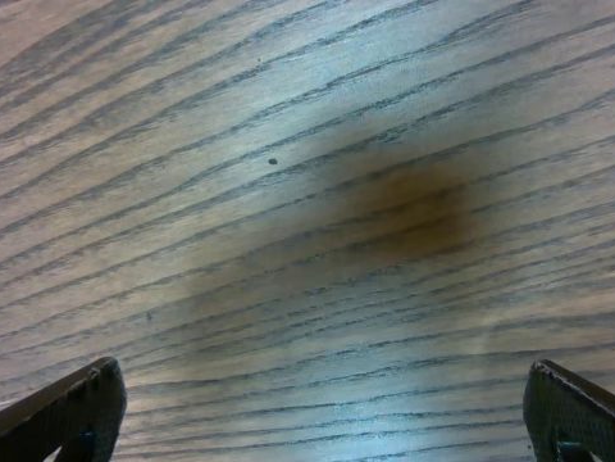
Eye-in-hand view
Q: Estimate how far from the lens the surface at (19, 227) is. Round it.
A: Approx. 5 inches
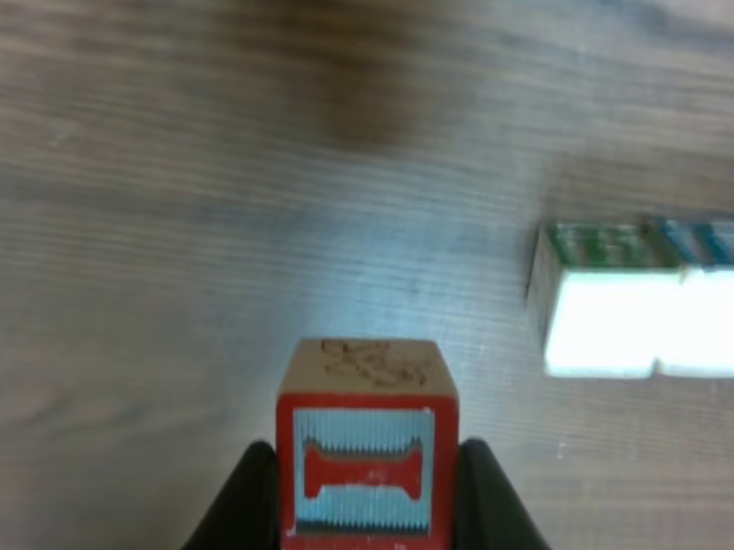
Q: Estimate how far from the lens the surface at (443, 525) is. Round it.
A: Approx. 4 inches
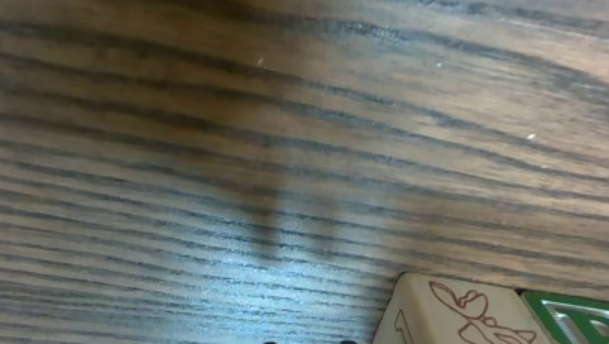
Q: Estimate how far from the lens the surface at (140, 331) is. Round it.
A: Approx. 5 inches
